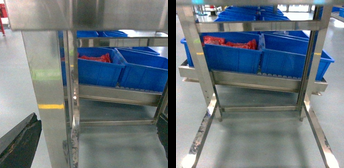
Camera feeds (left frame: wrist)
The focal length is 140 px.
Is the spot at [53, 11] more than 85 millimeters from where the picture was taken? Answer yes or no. Yes.
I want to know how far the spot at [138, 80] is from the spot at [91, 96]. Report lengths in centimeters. Somewhere around 33.2 centimeters.
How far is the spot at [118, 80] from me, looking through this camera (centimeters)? Maybe 97.1 centimeters.
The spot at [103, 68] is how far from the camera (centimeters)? Roughly 87.3 centimeters.
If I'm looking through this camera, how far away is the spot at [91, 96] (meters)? I'd estimate 0.931 meters.
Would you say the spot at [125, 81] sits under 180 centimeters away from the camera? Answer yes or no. Yes.
